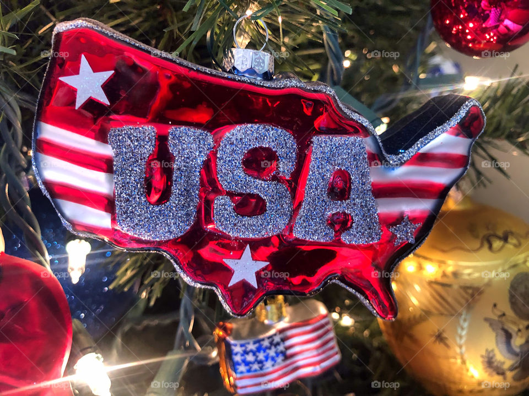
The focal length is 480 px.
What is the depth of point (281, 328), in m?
0.165
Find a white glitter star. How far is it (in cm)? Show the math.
Location: (88, 83)
Edge pixels: (78, 74), (109, 104)
Span in pixels = √((109 − 78)² + (104 − 74)²) = 43 px
Physical span ≈ 1.1 cm
Depth = focal length × physical span ÷ span in pixels = 480 × 1.1 ÷ 43 = 12.3 cm
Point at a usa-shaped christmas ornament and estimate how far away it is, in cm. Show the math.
Location: (238, 168)
Edge pixels: (37, 121), (433, 214)
Span in pixels = √((433 − 37)² + (214 − 121)²) = 407 px
Physical span ≈ 11.4 cm
Depth = focal length × physical span ÷ span in pixels = 480 × 11.4 ÷ 407 = 13.4 cm
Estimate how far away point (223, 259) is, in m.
0.139
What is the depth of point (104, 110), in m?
0.124
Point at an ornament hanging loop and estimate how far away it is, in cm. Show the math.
Location: (249, 58)
Edge pixels: (233, 27), (263, 79)
Span in pixels = √((263 − 233)² + (79 − 27)²) = 60 px
Physical span ≈ 1.6 cm
Depth = focal length × physical span ÷ span in pixels = 480 × 1.6 ÷ 60 = 12.8 cm
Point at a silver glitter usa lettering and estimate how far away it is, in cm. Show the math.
Location: (134, 180)
Edge pixels: (149, 238), (171, 128)
Span in pixels = √((171 − 149)² + (238 − 128)²) = 112 px
Physical span ≈ 3.0 cm
Depth = focal length × physical span ÷ span in pixels = 480 × 3.0 ÷ 112 = 12.9 cm
